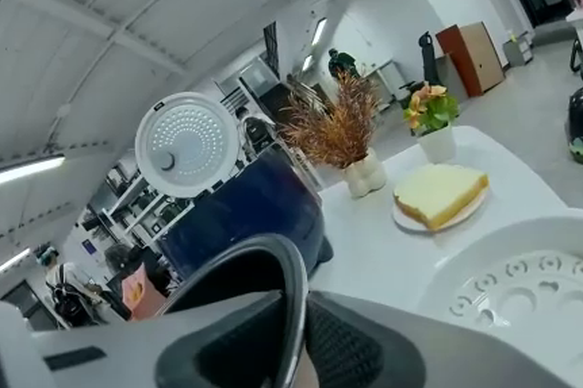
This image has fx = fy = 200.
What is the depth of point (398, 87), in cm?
324.7
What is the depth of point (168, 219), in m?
2.860
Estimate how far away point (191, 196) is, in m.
0.463
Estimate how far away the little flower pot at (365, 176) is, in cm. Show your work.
Physical size ≈ 8.7 cm
Edge pixels: (346, 182), (382, 165)
Size in the image = √((382 − 346)² + (182 − 165)²) = 40 px
Depth = focal length × physical size / size in the image = 200 × 8.7 / 40 = 43.5 cm
